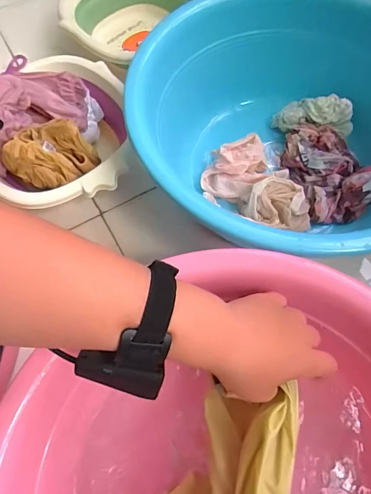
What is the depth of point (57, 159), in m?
0.482
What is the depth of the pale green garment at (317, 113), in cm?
60.9
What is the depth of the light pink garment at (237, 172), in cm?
58.5
